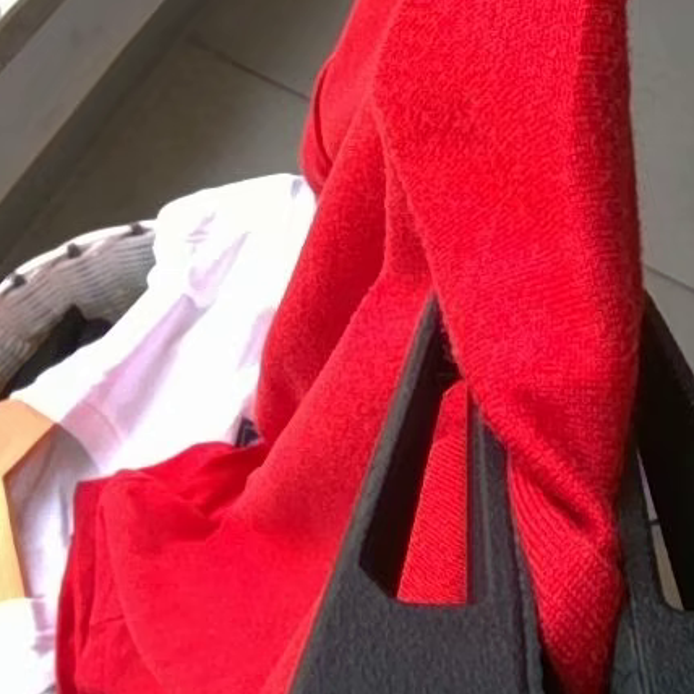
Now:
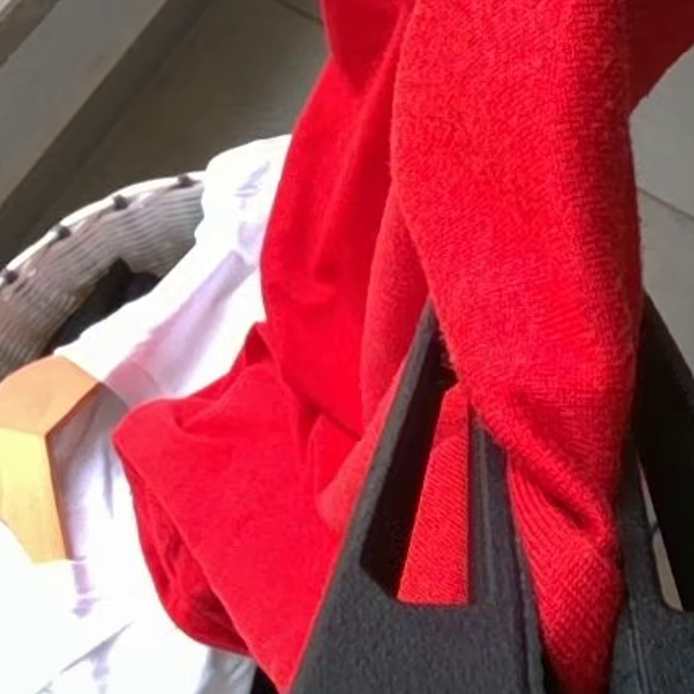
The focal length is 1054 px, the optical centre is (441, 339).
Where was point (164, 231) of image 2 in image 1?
[117, 278]
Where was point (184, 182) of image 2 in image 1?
[135, 230]
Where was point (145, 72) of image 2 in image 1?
[95, 128]
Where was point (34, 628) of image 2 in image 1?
out of view
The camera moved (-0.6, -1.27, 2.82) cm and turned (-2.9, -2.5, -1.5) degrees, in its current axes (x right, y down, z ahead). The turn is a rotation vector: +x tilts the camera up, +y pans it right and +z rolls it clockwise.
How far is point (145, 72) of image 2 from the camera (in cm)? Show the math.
Same point in image 1: (95, 128)
Lens distortion: small
With the camera's turn undone = (95, 128) rotated by (2.9, 2.5, 1.5) degrees = (148, 67)
Parallax in y = 67 - 72 = -5 px, too small to triangulate
Estimated depth ≈ 105.1 cm
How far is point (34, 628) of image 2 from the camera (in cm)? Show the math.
Same point in image 1: out of view, so can't triangulate
Estimated depth ≈ 56.0 cm
